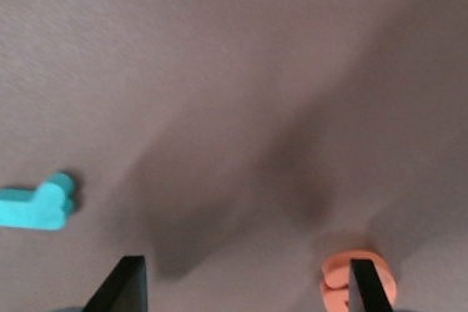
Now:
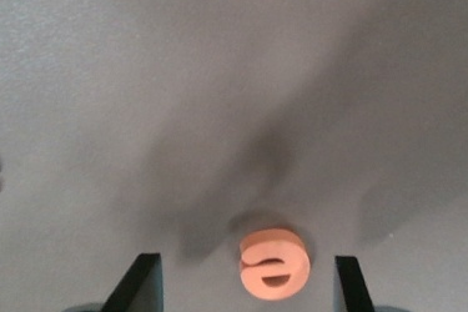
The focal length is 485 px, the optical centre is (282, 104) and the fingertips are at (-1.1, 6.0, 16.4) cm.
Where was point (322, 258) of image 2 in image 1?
[408, 282]
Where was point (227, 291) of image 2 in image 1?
out of view
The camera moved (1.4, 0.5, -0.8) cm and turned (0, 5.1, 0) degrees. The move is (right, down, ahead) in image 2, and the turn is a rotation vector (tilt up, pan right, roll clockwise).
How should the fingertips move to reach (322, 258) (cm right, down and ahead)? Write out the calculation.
Same point in image 1: (408, 282)
Lens distortion: small
Without the rotation = (408, 282) rotated by (0, -5.1, 0) degrees = (363, 279)
Shift in x = 363 - 322 = 41 px
Pixels from centre = 363 - 282 = 81 px
Depth = (focal length * move right - pixels from centre * move ahead) / shift = (485 * 1.4 - 81 * (-0.8)) / 41 = (679 - (-64.8)) / 41 = 743.8 / 41 = 18.1 cm
Right of the camera = (x - centre x) * depth / focal length = (322 - 282) * 18.1 / 485 = 1.5 cm
Down from the camera = (y - centre y) * depth / focal length = (258 - 104) * 18.1 / 485 = 5.7 cm
From the fingertips = (right, down, depth) - fingertips = (1.5, 5.7, 18.1) - (-1.1, 6.0, 16.4) = (2.6, -0.3, 1.7) cm
Would closing now pinch that exact spot? no
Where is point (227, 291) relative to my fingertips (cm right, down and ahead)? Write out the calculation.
Same point in image 1: out of view, so can't triangulate
Depth: about 17.9 cm
Right of the camera = (x - centre x) * depth / focal length = (227 - 282) * 17.9 / 485 = -2.0 cm
Down from the camera = (y - centre y) * depth / focal length = (291 - 104) * 17.9 / 485 = 6.9 cm
From the fingertips = (right, down, depth) - fingertips = (-2.0, 6.9, 17.9) - (-1.1, 6.0, 16.4) = (-0.9, 0.9, 1.5) cm
Would closing now pinch that exact spot? maybe
